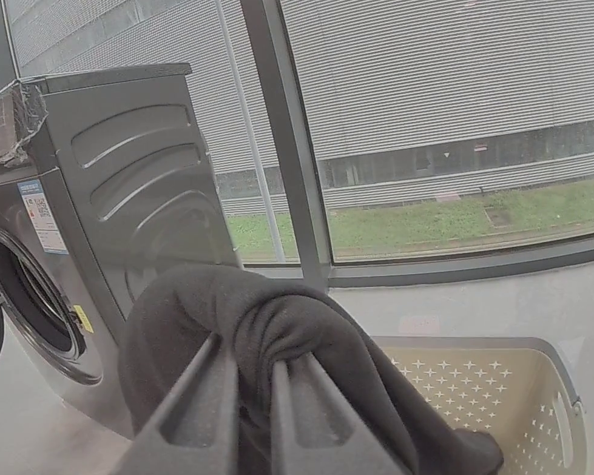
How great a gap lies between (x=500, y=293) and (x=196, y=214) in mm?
947

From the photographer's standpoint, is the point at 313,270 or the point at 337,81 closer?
the point at 337,81

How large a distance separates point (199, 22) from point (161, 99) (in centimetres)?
55.9

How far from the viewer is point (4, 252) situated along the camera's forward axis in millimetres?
552

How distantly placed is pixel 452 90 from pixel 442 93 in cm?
3.3

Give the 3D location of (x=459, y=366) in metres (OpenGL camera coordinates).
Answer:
(0.269, -0.221, -0.504)

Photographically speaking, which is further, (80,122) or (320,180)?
(320,180)

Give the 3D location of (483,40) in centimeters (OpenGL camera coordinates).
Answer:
(54.4, 50.6, -70.7)

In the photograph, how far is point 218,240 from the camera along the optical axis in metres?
0.70

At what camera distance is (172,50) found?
35.81 inches

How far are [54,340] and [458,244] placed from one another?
1212mm

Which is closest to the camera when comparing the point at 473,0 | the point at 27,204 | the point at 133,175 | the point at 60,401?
the point at 27,204

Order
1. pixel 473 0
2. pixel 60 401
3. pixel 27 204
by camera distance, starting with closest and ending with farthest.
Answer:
1. pixel 27 204
2. pixel 473 0
3. pixel 60 401

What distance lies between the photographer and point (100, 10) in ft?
2.90

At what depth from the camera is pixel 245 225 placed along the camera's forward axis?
1191 millimetres

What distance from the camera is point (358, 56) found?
2.664ft

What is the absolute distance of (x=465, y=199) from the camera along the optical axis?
38.21 inches

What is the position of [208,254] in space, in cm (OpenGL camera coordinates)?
(-18.7, -4.0, -66.6)

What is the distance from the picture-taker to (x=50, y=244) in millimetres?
363

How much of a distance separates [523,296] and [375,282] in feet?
1.59

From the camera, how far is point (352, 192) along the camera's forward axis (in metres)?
1.05

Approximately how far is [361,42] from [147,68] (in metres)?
0.62

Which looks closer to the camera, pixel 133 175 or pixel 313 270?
pixel 133 175
